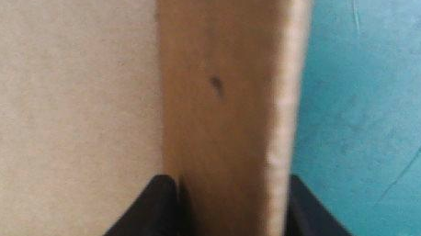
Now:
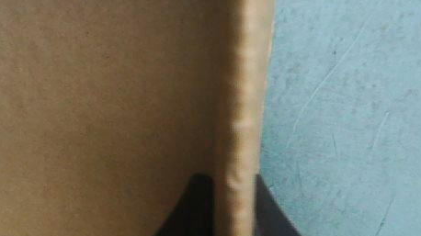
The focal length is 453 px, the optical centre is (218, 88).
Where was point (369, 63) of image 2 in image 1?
out of view
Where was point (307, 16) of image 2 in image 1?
out of view
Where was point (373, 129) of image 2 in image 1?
out of view
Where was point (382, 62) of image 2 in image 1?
out of view
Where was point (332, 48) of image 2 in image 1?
out of view
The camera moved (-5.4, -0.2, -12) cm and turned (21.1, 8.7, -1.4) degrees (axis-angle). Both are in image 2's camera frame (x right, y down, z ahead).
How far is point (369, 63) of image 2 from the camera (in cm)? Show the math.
In image 1: out of view, so can't triangulate
Depth: about 28.1 cm
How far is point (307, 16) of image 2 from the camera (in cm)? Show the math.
In image 1: out of view, so can't triangulate
Depth: about 28.4 cm
